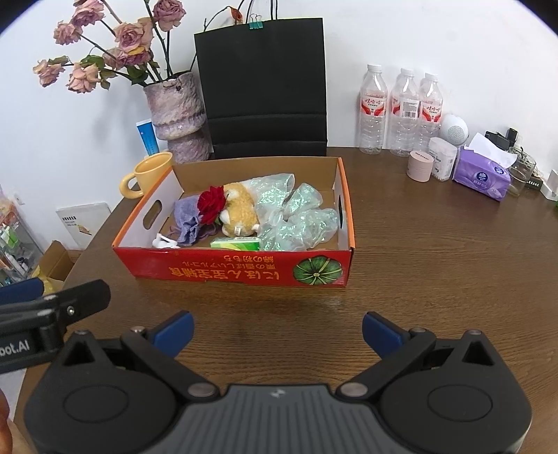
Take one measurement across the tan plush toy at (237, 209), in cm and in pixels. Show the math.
True span ≈ 5.2 cm
Edges: (221, 213), (254, 206)
Span in pixels = √((254 − 221)² + (213 − 206)²) = 34 px
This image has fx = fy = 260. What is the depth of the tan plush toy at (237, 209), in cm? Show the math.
Depth = focal length × true span / span in pixels = 260 × 5.2 / 34 = 39.8 cm
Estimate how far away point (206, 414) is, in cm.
4.6
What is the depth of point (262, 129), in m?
0.498
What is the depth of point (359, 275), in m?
0.338
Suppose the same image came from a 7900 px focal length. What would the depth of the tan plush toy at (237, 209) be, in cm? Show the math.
Depth = focal length × true span / span in pixels = 7900 × 5.2 / 34 = 1208.2 cm
